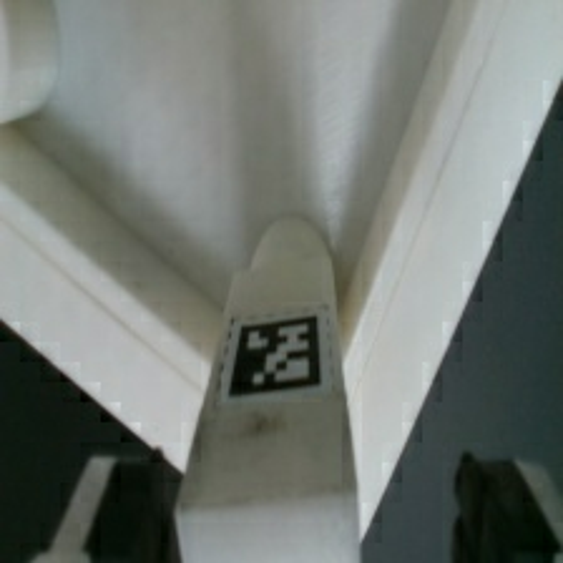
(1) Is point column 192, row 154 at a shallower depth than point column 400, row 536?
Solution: yep
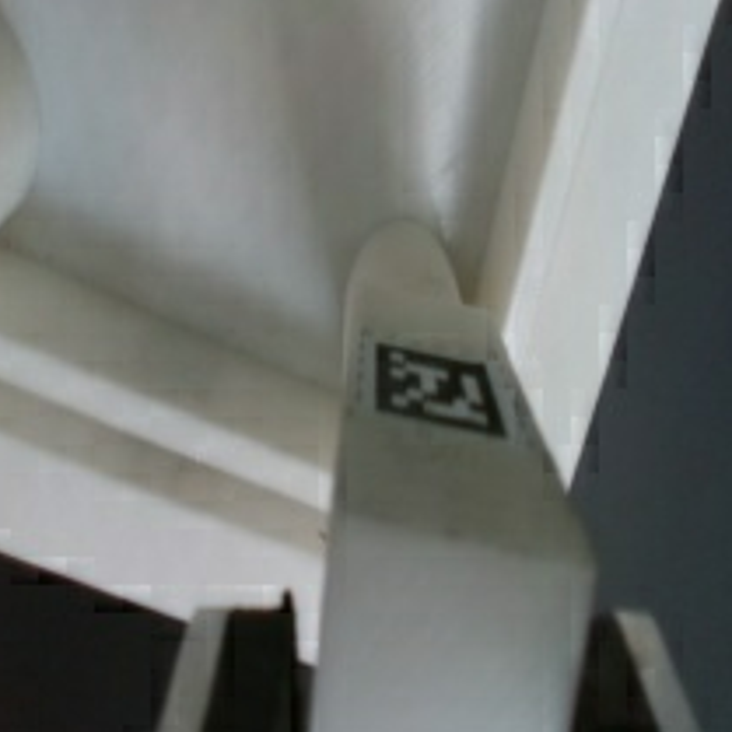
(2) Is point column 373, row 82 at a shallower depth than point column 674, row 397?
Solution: yep
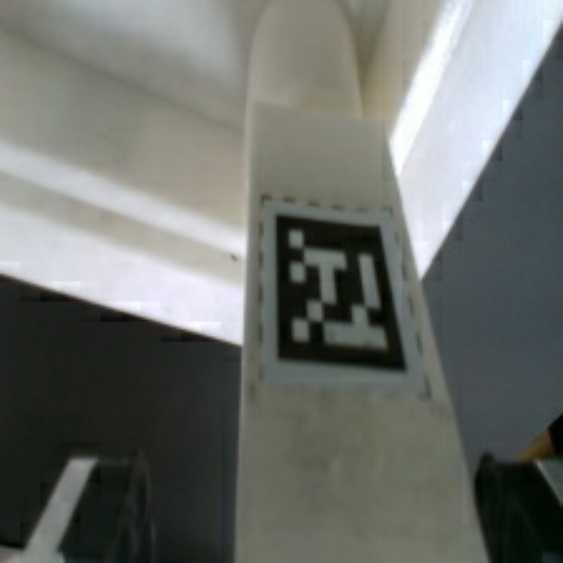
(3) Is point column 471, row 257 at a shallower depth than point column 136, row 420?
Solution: yep
